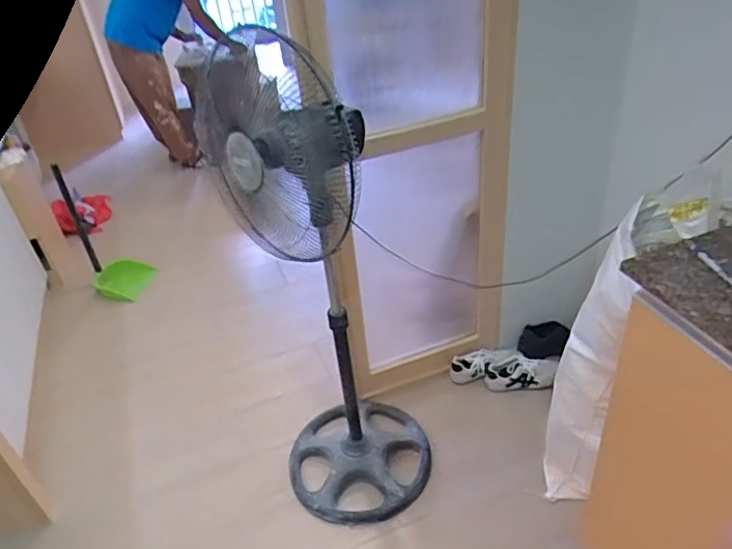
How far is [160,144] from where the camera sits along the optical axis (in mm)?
2740

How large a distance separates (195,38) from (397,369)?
178.0cm

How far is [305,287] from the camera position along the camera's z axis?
2.07 metres

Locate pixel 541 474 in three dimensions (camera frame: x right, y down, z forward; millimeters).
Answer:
(474, 541, 1561)

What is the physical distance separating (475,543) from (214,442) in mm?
813

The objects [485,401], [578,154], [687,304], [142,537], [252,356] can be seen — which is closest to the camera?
[687,304]

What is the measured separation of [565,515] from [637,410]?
0.72 meters

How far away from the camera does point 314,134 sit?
94.7 centimetres

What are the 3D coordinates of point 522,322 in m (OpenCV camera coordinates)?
(0.496, 0.153, 1.839)

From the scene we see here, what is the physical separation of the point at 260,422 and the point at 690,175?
138.5cm

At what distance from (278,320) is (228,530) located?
893 millimetres

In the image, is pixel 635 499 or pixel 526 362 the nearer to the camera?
pixel 635 499

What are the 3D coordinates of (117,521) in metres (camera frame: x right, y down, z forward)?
(-0.647, 0.644, 1.506)

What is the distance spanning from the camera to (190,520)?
1521mm

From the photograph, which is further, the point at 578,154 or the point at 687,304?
the point at 578,154

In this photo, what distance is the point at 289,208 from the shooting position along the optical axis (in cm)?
105.1

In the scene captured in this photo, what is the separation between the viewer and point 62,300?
7.345 feet

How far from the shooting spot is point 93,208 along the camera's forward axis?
2.52m

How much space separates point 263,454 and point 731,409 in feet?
3.98

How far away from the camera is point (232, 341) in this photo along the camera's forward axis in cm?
196.1

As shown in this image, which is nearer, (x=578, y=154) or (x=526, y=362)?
(x=578, y=154)

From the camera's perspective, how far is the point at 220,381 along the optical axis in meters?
1.88

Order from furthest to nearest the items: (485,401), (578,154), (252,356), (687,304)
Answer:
1. (252,356)
2. (485,401)
3. (578,154)
4. (687,304)
